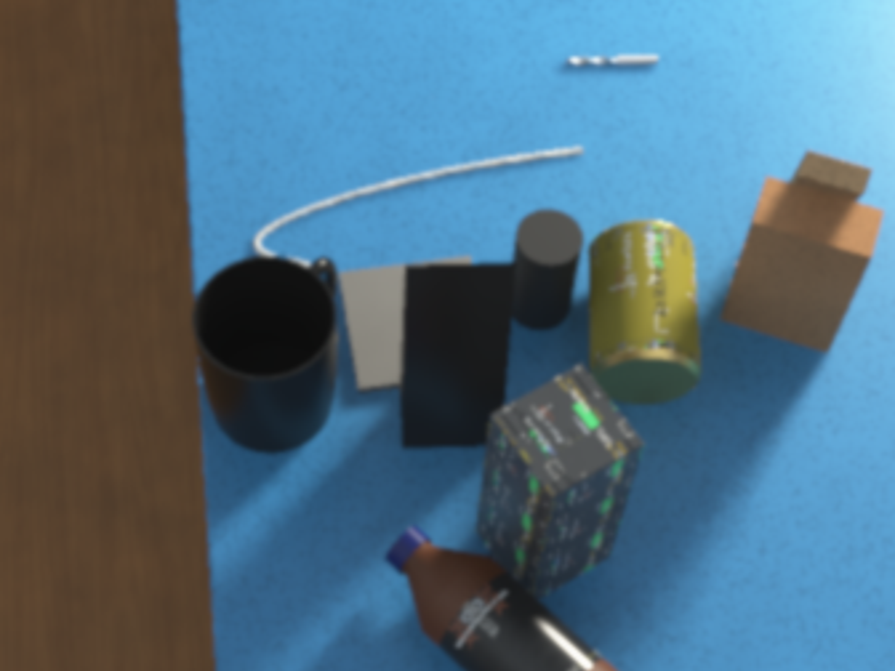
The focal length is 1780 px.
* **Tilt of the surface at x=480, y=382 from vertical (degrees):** 13 degrees
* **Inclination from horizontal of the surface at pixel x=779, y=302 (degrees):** 90 degrees
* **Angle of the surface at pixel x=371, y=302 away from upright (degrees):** 90 degrees
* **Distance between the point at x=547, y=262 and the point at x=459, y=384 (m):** 0.103 m
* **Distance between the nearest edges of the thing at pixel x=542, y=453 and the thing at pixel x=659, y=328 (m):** 0.066 m
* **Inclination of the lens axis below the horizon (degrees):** 60 degrees
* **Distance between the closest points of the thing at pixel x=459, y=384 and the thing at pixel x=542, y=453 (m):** 0.043 m
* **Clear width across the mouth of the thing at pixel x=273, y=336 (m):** 0.088 m
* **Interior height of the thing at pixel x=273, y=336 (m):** 0.105 m
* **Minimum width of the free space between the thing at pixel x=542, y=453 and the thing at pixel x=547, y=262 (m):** 0.120 m
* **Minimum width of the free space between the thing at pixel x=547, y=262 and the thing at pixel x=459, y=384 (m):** 0.059 m
